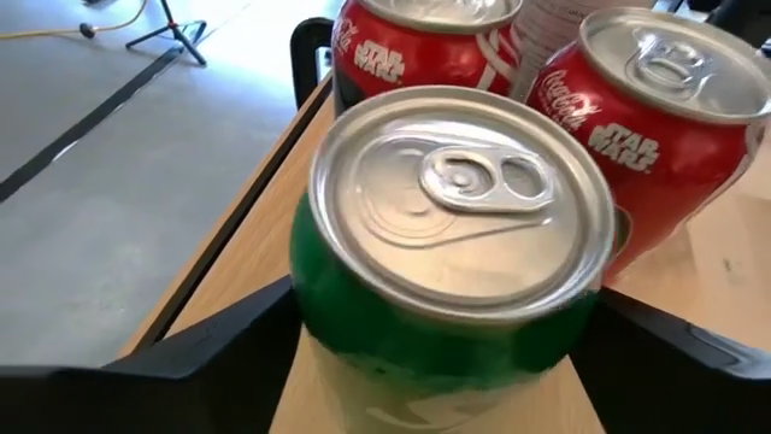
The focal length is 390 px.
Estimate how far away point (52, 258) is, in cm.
115.4
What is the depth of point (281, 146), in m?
0.28
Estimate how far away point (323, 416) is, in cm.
15.7
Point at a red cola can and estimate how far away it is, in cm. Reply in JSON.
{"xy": [654, 88], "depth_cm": 10.0}
